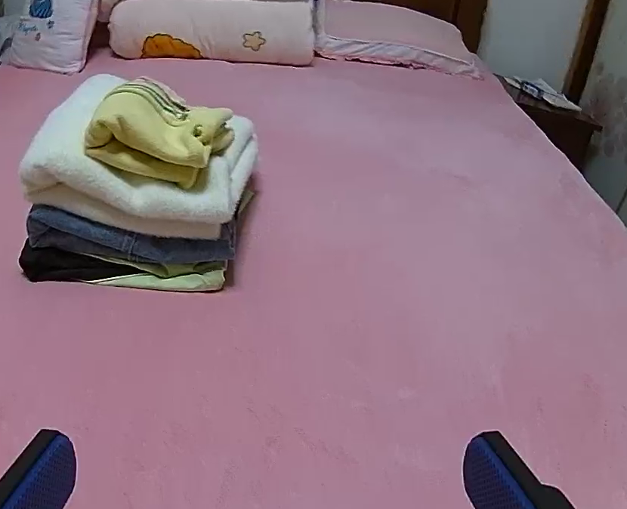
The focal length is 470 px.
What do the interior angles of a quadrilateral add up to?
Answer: The interior angles of a quadrilateral add up to 360 degrees.
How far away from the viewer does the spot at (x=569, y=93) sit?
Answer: ~78.4 in.
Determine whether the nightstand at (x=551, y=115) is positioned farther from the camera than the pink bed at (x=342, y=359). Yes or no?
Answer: Yes.
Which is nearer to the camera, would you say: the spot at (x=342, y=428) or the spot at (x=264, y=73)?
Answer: The spot at (x=342, y=428).
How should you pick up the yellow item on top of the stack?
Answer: Pinch its folded fabric gently and lift it straight up so the items underneath stay in place.
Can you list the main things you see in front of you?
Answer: A bed, pillows, folded fabric items, a nightstand
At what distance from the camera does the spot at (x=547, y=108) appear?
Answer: ~65.2 in.
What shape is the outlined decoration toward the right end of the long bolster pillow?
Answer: It is a small star or flower shape with an outlined edge.
